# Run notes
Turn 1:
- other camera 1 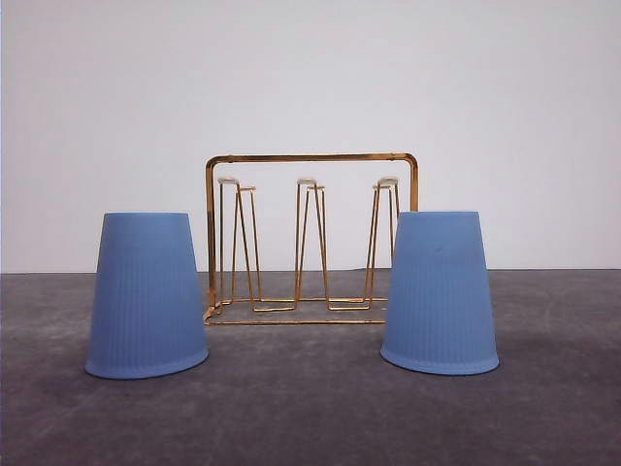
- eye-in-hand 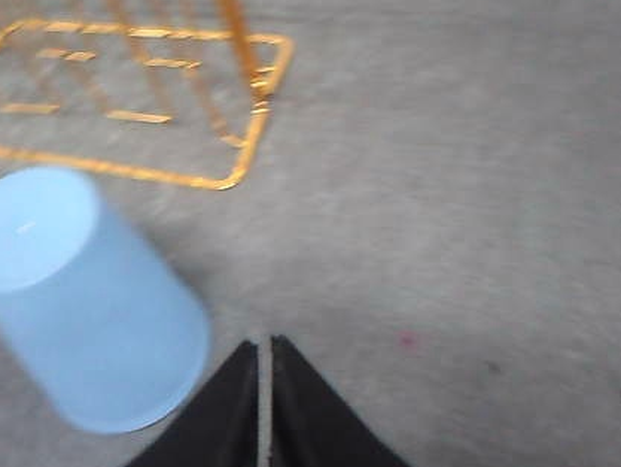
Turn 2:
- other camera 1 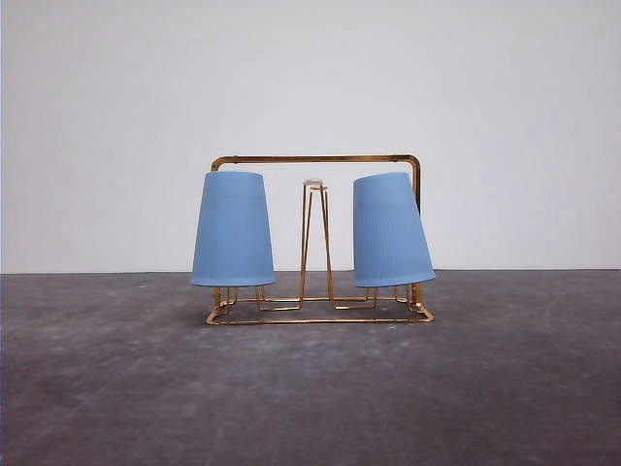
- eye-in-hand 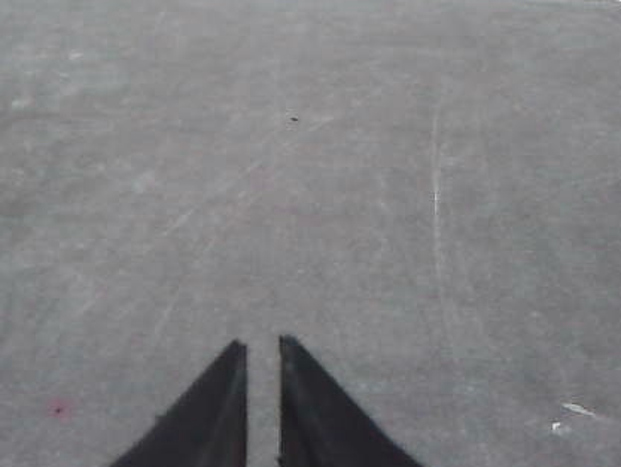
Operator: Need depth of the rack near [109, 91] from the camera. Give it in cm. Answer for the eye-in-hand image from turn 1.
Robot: 43.8 cm
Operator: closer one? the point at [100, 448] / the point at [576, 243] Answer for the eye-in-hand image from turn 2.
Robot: the point at [100, 448]
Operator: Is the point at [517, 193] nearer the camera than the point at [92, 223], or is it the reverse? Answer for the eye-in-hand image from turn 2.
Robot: the point at [92, 223]
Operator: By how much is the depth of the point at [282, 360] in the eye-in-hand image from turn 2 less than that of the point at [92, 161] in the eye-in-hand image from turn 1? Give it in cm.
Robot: 28.7 cm
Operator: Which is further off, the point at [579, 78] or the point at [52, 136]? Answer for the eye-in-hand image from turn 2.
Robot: the point at [579, 78]
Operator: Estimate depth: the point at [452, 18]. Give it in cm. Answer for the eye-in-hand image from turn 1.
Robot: 43.1 cm
